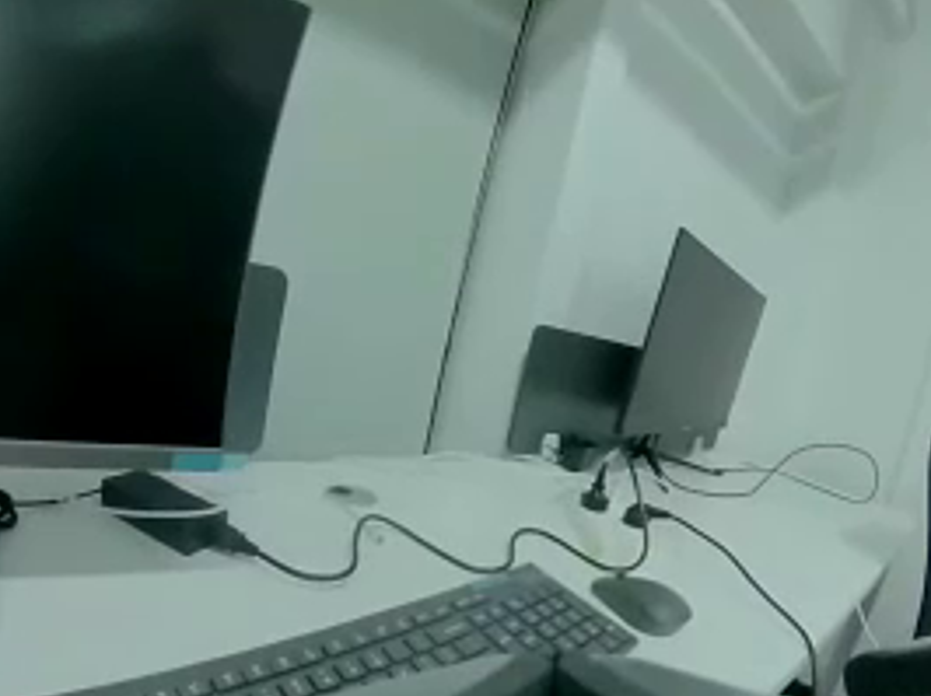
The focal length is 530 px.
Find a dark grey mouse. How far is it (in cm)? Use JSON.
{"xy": [638, 606], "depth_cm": 49.6}
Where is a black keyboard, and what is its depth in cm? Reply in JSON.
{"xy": [313, 680], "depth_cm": 27.8}
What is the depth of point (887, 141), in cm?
138.4
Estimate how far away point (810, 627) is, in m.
0.53
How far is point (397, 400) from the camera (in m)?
1.05
